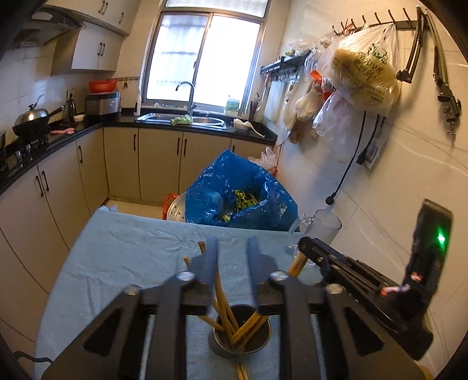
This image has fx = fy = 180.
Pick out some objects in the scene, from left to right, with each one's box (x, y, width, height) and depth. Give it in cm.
silver rice cooker: [85, 91, 36, 34], 100.4 cm
stainless steel sink: [136, 113, 90, 17], 140.1 cm
silver faucet: [176, 81, 21, 36], 155.5 cm
blue plastic bag: [185, 150, 113, 81], 72.2 cm
wooden chopstick: [198, 316, 27, 16], 16.4 cm
wooden chopstick: [231, 253, 77, 91], 20.7 cm
wooden chopstick: [236, 316, 33, 34], 21.1 cm
white plastic bag: [248, 147, 29, 28], 114.9 cm
white plastic bag: [281, 75, 31, 56], 91.7 cm
white plastic bag: [295, 88, 29, 34], 72.3 cm
white plastic bag: [304, 44, 21, 37], 54.4 cm
white plastic bag: [313, 91, 50, 72], 52.0 cm

